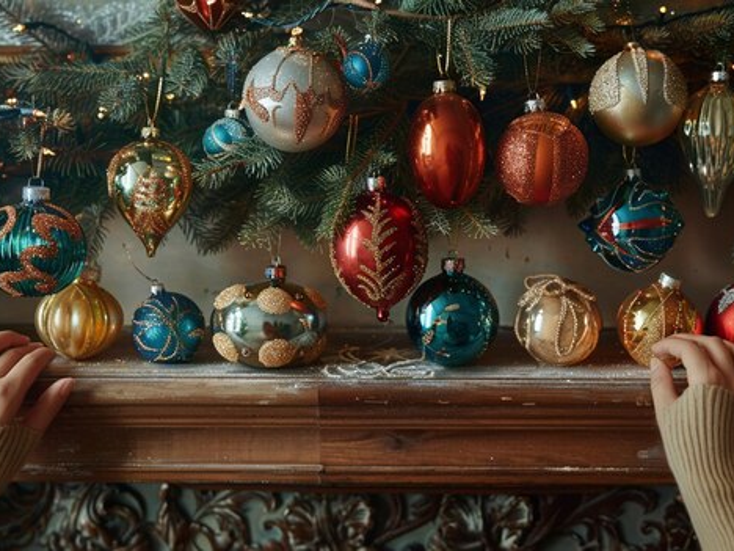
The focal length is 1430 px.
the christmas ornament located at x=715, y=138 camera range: 114.4cm
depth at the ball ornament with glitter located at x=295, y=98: 110.0cm
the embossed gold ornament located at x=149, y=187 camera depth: 114.8cm
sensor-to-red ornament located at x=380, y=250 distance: 113.5cm
